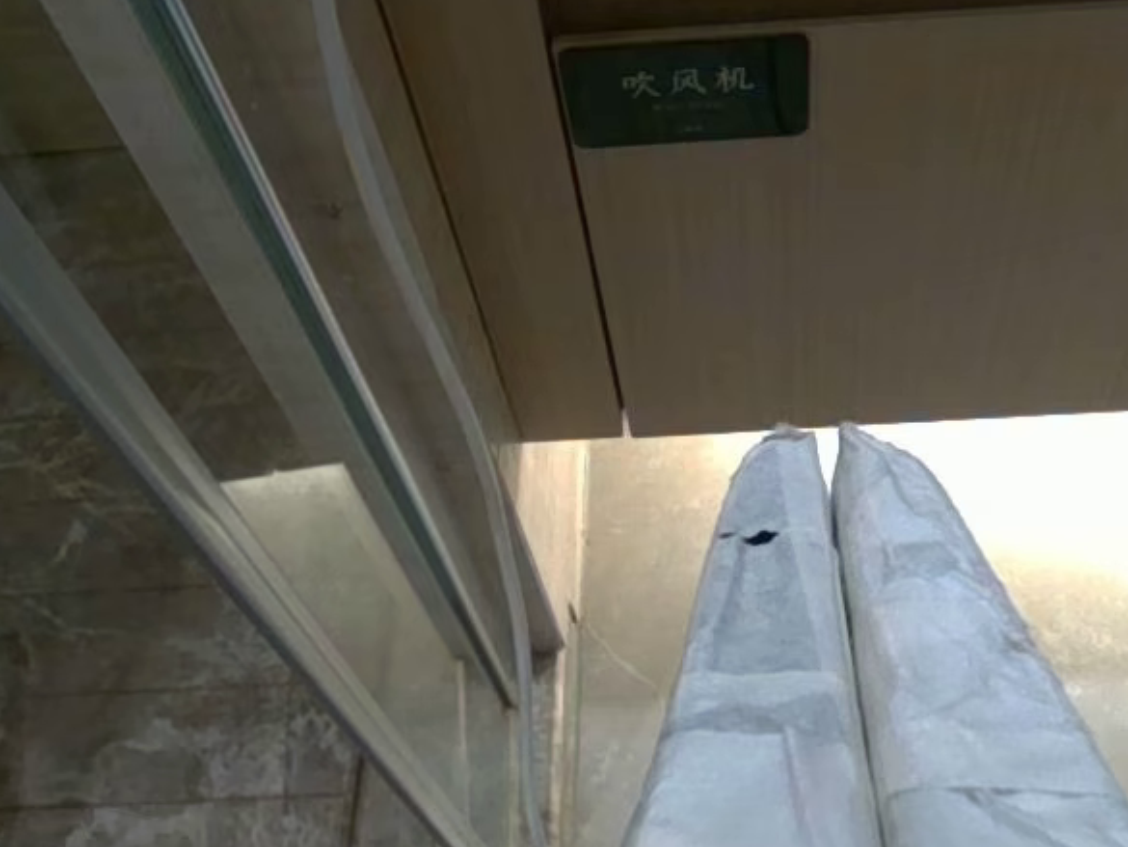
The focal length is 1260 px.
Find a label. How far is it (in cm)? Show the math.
Pixel: (658, 93)
Opposite edges: (563, 99), (806, 84)
Apparent size = √((806 - 563)² + (99 - 84)²) = 243 px
Real size ≈ 9.7 cm
Depth = focal length · real size / apparent size = 1260 · 9.7 / 243 = 50.3 cm
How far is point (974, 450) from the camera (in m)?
0.930
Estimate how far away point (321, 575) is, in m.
0.463
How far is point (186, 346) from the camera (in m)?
0.364
